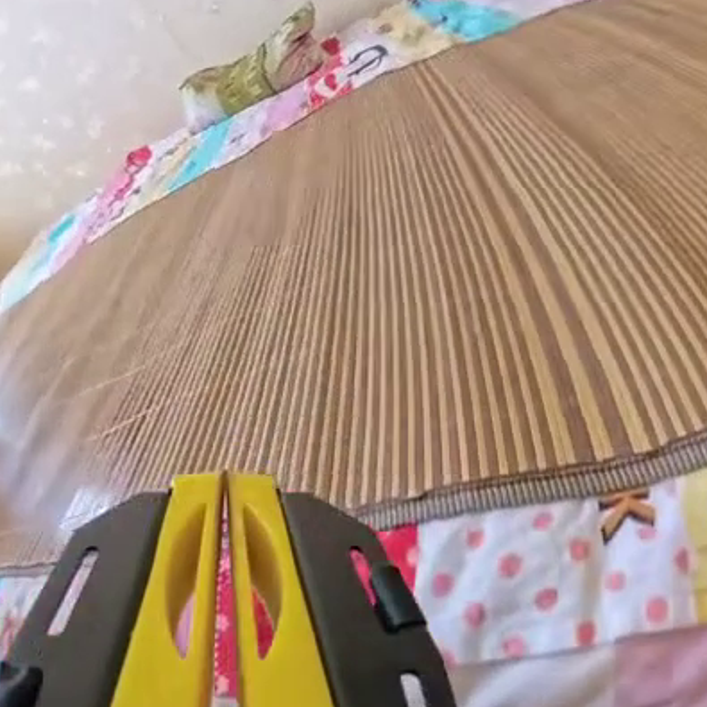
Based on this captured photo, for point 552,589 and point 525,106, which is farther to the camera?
point 525,106

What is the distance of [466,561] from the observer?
0.673 feet

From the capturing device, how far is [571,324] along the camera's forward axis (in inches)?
11.13

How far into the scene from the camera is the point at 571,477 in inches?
8.45

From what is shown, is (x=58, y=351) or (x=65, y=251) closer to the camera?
(x=58, y=351)

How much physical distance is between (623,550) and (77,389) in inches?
22.42

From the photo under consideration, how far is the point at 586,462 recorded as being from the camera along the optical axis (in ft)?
0.711

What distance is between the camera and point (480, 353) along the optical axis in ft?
0.971

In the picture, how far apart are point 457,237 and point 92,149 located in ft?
6.014

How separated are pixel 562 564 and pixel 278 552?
148 mm

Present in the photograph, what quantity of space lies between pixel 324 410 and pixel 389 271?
141 mm

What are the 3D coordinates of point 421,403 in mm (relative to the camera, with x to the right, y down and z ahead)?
(39, 27, 287)

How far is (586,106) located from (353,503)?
467 mm

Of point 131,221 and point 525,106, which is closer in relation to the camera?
point 525,106

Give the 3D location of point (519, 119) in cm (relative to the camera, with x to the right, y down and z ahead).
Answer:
(18.3, -25.0, 51.6)

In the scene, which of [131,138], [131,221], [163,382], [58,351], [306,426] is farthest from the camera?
[131,138]

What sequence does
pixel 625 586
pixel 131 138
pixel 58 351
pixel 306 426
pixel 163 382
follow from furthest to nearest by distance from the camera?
pixel 131 138
pixel 58 351
pixel 163 382
pixel 306 426
pixel 625 586

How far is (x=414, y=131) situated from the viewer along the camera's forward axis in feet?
2.023

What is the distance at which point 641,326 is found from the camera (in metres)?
0.259

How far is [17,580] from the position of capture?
32.6 cm

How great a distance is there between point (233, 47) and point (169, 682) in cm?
188.0

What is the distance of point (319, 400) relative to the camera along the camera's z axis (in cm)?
32.9

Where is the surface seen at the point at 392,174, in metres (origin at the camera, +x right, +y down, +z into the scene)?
(0.048, -0.193, 0.548)
